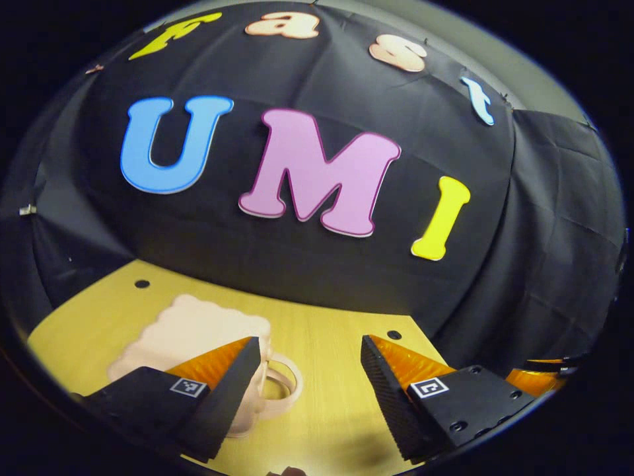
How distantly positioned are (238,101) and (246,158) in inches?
6.49

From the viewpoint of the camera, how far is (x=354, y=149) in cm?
44.6

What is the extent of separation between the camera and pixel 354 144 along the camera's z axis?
17.38 inches

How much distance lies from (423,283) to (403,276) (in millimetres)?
104

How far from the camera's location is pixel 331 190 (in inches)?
19.05

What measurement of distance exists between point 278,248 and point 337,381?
1.342ft

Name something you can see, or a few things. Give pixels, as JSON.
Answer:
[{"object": "table", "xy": [345, 410]}]

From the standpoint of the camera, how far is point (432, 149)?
461 mm

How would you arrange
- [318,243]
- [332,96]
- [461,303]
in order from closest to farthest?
[332,96], [318,243], [461,303]

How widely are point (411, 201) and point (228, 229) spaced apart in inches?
19.01

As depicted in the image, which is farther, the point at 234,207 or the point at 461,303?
the point at 461,303

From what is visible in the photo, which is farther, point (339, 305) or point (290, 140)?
point (339, 305)

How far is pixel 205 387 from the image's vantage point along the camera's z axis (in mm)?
60

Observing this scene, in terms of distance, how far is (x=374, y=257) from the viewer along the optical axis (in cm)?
57.2

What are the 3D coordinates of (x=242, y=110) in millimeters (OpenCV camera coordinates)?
(-166, -328, 375)

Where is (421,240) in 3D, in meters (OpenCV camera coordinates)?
(0.306, 0.006, 0.568)

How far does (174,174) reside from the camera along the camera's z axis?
40.6 cm

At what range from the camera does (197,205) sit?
46.7 cm
